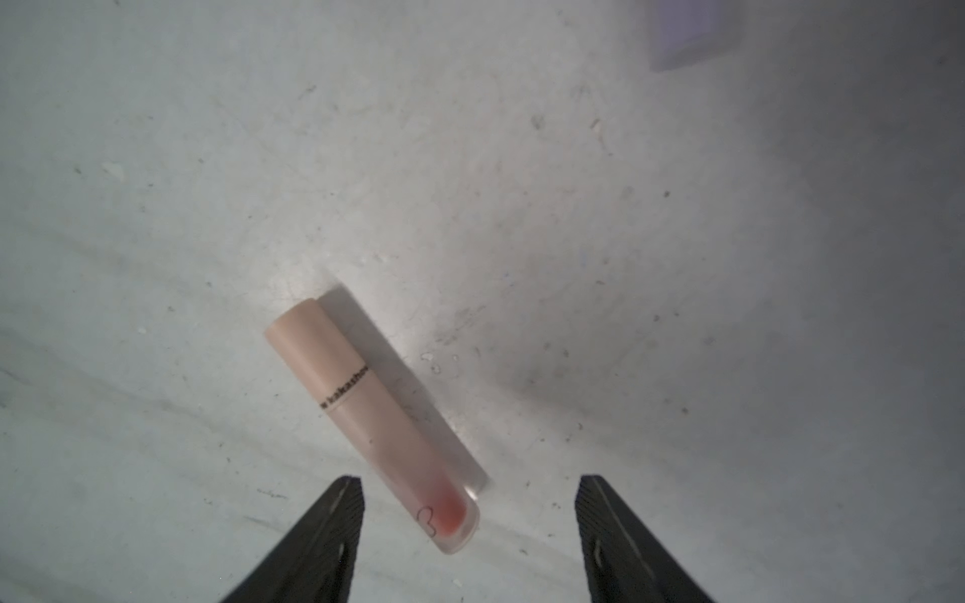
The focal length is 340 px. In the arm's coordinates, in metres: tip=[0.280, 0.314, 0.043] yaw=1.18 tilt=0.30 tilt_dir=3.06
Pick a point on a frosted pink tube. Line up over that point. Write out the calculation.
Frosted pink tube: pixel (303, 335)
Where the gripper would land: (477, 437)
Error right in the image ≈ -0.056 m
Error up in the image ≈ 0.038 m
Image right, in the arm's axes = (cos(yaw), sin(yaw)) = (cos(1.18), sin(1.18)) = (0.381, 0.925)
Image up, in the arm's axes = (-sin(yaw), cos(yaw)) = (-0.925, 0.381)
Move = error right × image right + error up × image up = -0.056 × (0.381, 0.925) + 0.038 × (-0.925, 0.381) = (-0.056, -0.037) m
Target = tip + move = (0.280, 0.314) + (-0.056, -0.037) = (0.224, 0.277) m
Distance to move = √((-0.056)² + (-0.037)²) = 0.067 m
Already lined up (within 0.02 m)? 0.067 ≥ 0.02, so no
